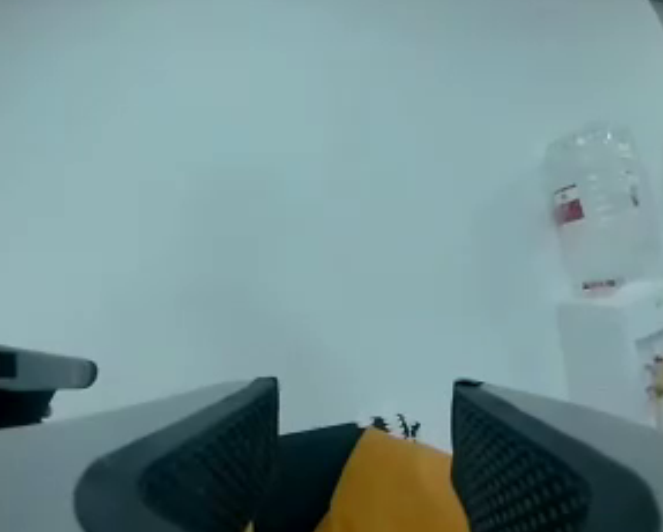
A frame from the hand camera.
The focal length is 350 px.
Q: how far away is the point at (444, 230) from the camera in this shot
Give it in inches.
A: 38.8 in
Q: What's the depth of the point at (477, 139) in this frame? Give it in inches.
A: 40.0 in
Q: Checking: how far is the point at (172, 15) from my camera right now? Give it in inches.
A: 39.3 in
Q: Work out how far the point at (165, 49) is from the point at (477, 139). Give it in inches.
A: 42.8 in
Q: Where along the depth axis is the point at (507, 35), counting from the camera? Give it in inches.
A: 42.0 in
